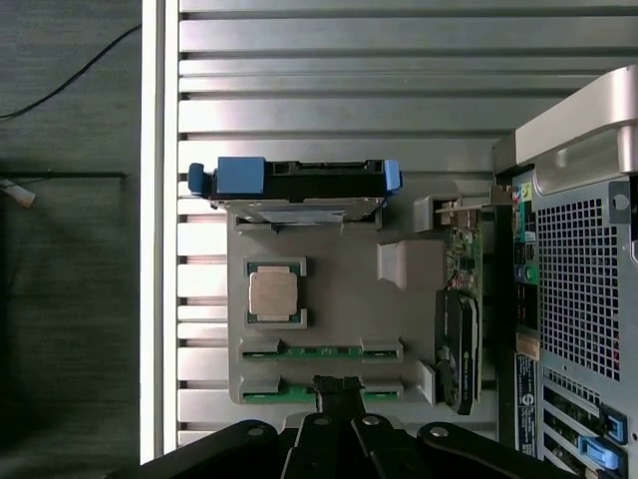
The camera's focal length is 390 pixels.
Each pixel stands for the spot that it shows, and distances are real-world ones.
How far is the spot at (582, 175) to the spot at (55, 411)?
Estimated: 150.2 centimetres.
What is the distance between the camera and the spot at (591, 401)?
About 25.4 centimetres from the camera.
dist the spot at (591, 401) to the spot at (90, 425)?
Best guess: 139.0 centimetres.
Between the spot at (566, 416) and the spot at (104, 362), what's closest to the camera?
The nearer one is the spot at (566, 416).
